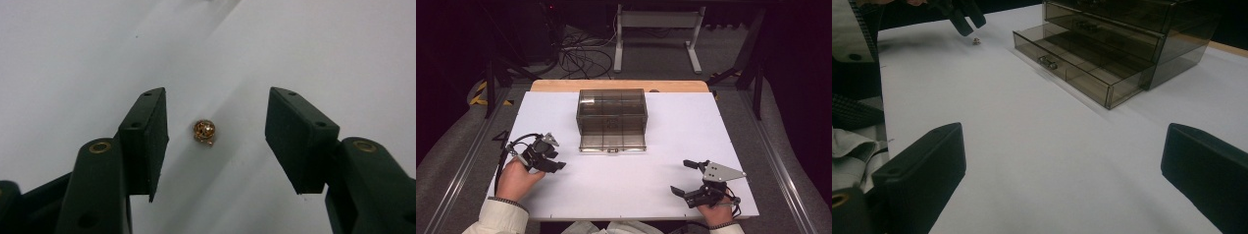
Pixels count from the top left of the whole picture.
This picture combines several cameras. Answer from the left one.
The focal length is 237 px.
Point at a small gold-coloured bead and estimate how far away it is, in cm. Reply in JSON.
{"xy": [204, 131], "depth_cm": 12.7}
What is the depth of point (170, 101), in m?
0.136
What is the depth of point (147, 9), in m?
0.143
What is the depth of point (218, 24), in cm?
14.1
